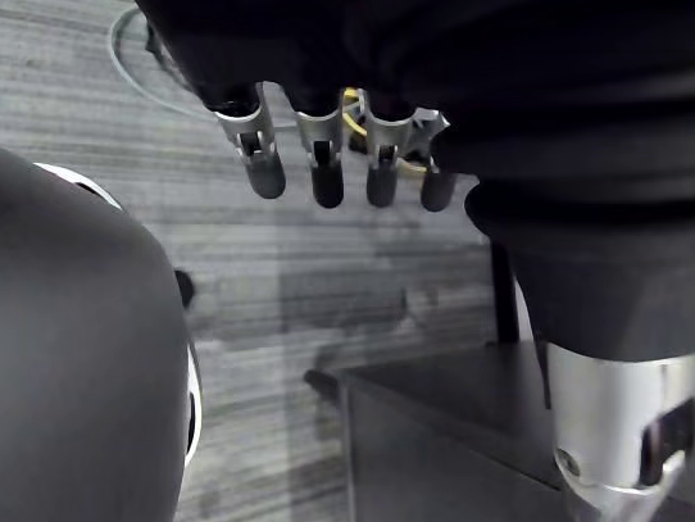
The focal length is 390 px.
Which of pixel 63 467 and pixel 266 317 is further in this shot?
pixel 266 317

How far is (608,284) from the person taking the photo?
0.064 metres

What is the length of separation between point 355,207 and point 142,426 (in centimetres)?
62.3

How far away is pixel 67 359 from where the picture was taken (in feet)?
0.412

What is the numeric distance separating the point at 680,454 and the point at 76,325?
0.176 m

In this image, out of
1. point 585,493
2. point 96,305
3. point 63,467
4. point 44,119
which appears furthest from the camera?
point 44,119

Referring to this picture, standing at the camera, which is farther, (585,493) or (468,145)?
(585,493)

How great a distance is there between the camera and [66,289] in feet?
0.448

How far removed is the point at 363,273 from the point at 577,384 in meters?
0.652

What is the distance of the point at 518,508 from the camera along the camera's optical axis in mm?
215

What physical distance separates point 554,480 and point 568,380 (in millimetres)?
156

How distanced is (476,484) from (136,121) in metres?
0.652

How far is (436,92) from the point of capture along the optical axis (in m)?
0.067

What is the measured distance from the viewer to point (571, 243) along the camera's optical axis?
6.3 cm

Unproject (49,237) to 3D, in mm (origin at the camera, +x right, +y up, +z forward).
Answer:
(-105, 8, 143)

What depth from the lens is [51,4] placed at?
588 millimetres

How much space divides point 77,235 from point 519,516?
264 mm

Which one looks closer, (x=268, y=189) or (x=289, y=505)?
(x=268, y=189)

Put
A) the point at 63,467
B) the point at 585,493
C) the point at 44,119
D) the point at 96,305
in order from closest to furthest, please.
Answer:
the point at 585,493, the point at 63,467, the point at 96,305, the point at 44,119

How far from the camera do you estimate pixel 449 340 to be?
31.09 inches

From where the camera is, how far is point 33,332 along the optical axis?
0.395 ft

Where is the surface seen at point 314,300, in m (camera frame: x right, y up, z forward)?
(-0.057, -0.071, 0.688)

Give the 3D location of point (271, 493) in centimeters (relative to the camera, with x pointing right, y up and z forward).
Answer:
(-12.3, -37.7, 62.1)
